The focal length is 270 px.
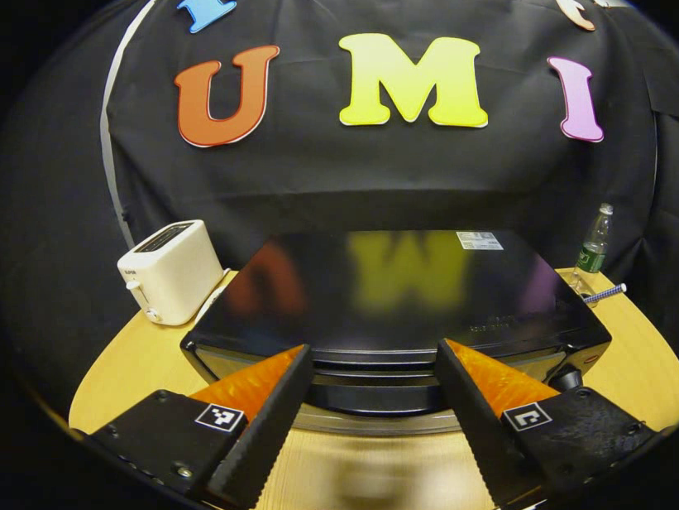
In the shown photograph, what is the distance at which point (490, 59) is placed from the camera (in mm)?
392

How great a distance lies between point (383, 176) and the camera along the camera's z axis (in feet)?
1.87

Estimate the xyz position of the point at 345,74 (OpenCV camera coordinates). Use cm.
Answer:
(-0.7, -46.7, 47.3)

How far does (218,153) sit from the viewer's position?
57.6 cm

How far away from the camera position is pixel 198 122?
537 millimetres

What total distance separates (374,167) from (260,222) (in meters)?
0.32

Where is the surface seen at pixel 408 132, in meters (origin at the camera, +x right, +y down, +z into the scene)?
(0.147, -0.312, 0.520)

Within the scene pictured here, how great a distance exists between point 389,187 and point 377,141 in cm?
12.5

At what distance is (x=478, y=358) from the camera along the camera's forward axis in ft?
0.40

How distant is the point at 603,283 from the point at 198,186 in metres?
0.99

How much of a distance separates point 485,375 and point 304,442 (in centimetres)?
22.2

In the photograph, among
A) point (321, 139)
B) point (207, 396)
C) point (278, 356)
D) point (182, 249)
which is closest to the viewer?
point (207, 396)

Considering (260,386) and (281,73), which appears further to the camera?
(281,73)

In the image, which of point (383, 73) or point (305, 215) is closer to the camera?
point (383, 73)

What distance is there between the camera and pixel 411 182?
566 mm

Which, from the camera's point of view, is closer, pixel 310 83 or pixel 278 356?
pixel 278 356

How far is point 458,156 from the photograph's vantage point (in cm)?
52.6

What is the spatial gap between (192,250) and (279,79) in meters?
0.47

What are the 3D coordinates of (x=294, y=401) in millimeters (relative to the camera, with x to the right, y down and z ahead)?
(-26, 86, 118)

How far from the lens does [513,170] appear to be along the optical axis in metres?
0.51

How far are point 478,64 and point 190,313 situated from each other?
2.848ft

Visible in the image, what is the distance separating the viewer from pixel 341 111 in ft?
1.64

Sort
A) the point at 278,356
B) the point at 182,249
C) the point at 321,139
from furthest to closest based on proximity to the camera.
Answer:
1. the point at 321,139
2. the point at 182,249
3. the point at 278,356
